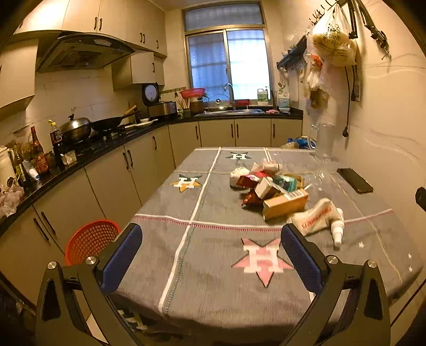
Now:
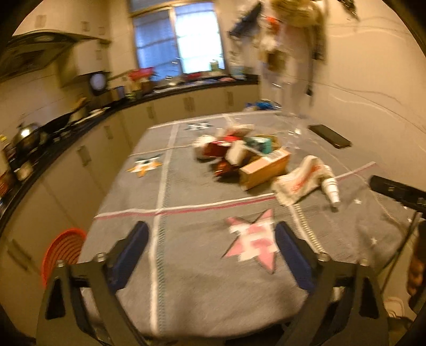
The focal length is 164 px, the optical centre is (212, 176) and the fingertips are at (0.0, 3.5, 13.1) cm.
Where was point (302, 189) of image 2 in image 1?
[311, 227]
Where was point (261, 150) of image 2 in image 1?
[285, 188]
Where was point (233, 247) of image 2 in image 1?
[241, 261]
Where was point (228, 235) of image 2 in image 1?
[240, 252]
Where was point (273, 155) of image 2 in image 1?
[293, 194]
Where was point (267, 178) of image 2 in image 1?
[285, 213]
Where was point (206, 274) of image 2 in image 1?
[214, 276]
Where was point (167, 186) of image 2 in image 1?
[201, 204]
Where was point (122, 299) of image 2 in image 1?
[143, 280]
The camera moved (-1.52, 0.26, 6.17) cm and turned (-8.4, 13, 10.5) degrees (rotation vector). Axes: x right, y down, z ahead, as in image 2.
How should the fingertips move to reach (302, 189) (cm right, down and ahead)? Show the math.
In image 1: (311, 227)
Lens distortion: too large to triangulate
Depth by eye ~ 23.9 cm
Right of the camera ~ 14.8 cm
Down from the camera ~ 2.1 cm
Offset = (right, down, depth) - fingertips = (14.8, 2.1, 23.9) - (0.0, 3.5, 13.1) = (14.8, -1.4, 10.8) cm
Between the fingers? no
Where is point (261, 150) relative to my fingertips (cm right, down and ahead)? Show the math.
In image 1: (285, 188)
Lens distortion: too large to triangulate
Depth by eye ~ 33.3 cm
Right of the camera ~ 10.3 cm
Down from the camera ~ -5.5 cm
Offset = (right, down, depth) - fingertips = (10.3, -5.5, 33.3) - (0.0, 3.5, 13.1) = (10.3, -9.0, 20.2) cm
Between the fingers? no
